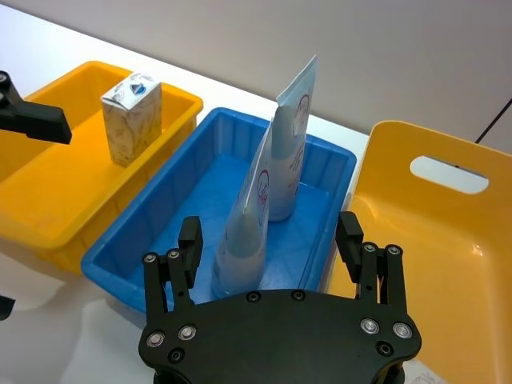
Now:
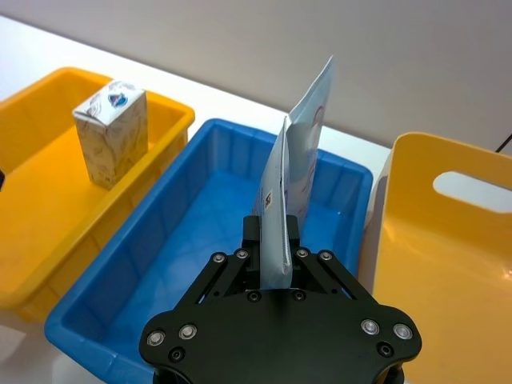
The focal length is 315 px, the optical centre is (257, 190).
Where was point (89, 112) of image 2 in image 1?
[114, 98]
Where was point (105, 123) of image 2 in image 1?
[127, 108]
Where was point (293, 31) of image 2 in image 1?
[292, 31]
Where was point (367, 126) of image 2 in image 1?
[360, 118]
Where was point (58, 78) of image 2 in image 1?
[85, 70]
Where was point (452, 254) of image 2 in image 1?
[428, 231]
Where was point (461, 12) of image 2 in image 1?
[439, 16]
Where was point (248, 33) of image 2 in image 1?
[253, 32]
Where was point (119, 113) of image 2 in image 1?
[139, 99]
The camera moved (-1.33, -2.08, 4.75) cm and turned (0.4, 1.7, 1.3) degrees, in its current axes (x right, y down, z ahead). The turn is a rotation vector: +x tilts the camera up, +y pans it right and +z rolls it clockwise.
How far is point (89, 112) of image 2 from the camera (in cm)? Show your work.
Match in image 1: (114, 98)
Lens distortion: small
Without the rotation = (114, 98) rotated by (-0.4, -1.7, -1.3) degrees = (101, 103)
Shift in x = 101 - 89 = 12 px
Pixels from centre = 101 - 257 = -156 px
Depth = (focal length · move right - pixels from centre · move ahead) / shift = (315 · (-1.33) - (-156) · 4.75) / 12 = (-418.95 - (-741)) / 12 = 322.05 / 12 = 26.8 cm
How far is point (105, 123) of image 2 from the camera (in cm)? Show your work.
Match in image 1: (127, 108)
Lens distortion: small
Without the rotation = (127, 108) rotated by (-0.4, -1.7, -1.3) degrees = (114, 112)
Shift in y = 112 - 123 = -11 px
Pixels from centre = 112 - 190 = -78 px
Depth = (focal length · move down - pixels from centre · move ahead) / shift = (315 · (-2.08) - (-78) · 4.75) / (-11) = (-655.2 - (-370.5)) / (-11) = -284.7 / (-11) = 25.9 cm
